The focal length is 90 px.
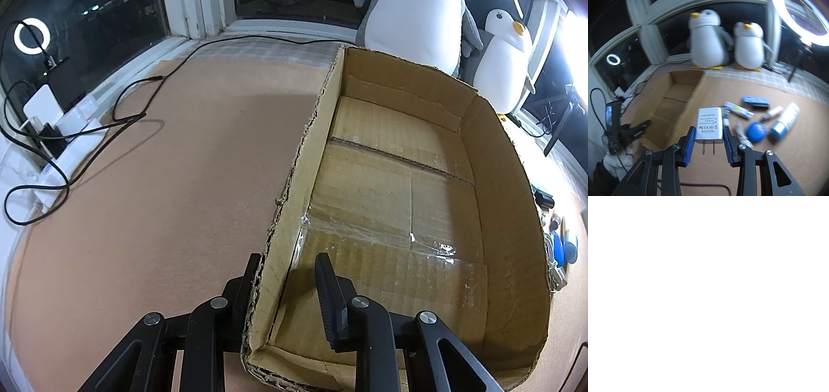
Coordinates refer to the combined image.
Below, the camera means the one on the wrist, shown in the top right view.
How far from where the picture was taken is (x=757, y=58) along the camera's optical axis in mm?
293

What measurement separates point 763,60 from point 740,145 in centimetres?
44.9

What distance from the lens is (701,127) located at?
4.36 inches

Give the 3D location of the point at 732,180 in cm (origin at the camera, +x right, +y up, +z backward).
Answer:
(5.0, -16.4, -14.7)

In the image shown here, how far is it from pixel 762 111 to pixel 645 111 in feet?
1.20

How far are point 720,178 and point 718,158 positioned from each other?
4.8 centimetres

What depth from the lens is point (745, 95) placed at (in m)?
0.28

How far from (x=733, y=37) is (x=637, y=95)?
56.2 cm

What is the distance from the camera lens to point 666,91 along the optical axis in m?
0.34

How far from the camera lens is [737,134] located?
7.98 inches

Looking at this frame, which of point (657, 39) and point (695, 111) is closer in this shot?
point (695, 111)

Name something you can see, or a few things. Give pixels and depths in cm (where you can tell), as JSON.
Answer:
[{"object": "cardboard box", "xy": [672, 108], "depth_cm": 28.9}, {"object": "small pink bottle", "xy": [773, 113], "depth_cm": 20.2}, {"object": "patterned lighter-like tube", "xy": [740, 111], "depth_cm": 23.4}, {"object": "coiled white cable", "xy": [742, 132]}, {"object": "blue cap", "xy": [778, 131], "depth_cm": 16.3}, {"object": "blue round lid", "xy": [756, 132], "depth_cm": 18.9}]

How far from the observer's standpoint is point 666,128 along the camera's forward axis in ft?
0.81

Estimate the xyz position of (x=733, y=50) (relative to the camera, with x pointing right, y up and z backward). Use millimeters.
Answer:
(106, 236, -342)

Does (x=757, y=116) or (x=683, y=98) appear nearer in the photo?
(x=757, y=116)

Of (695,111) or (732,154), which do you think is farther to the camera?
(695,111)

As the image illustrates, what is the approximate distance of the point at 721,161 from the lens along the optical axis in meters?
0.18

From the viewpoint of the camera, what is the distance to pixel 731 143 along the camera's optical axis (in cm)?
8.2
